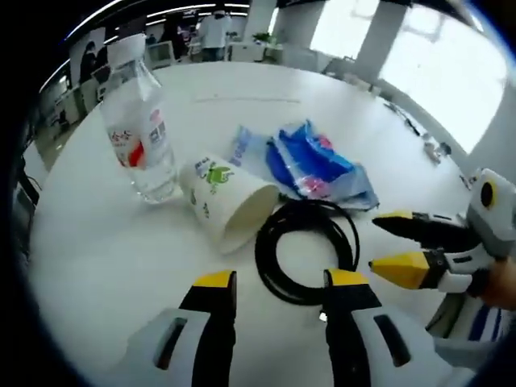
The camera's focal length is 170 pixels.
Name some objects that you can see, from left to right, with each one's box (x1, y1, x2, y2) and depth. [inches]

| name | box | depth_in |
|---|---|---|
| white paper cup | [179, 154, 279, 254] | 4.7 |
| blue plastic package | [227, 121, 379, 210] | 8.7 |
| coiled black cable | [255, 200, 360, 306] | 7.5 |

